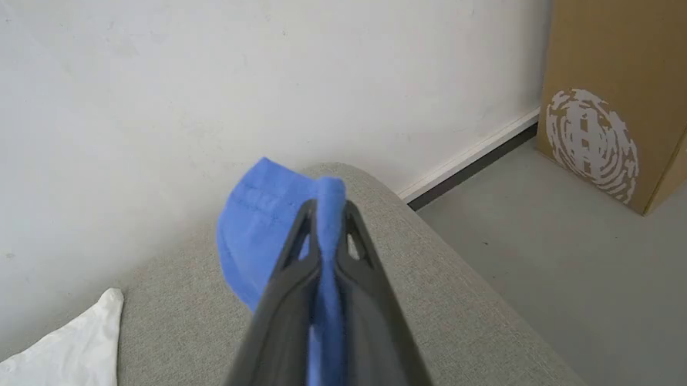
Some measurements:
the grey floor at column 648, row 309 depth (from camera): 601 mm
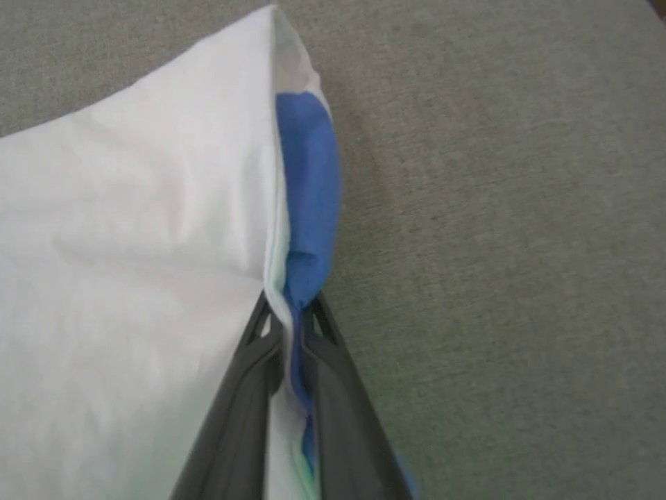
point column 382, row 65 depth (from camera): 165 mm
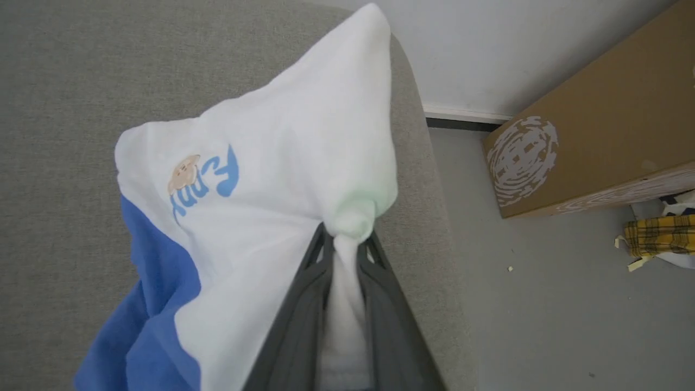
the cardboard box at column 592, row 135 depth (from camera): 505 mm
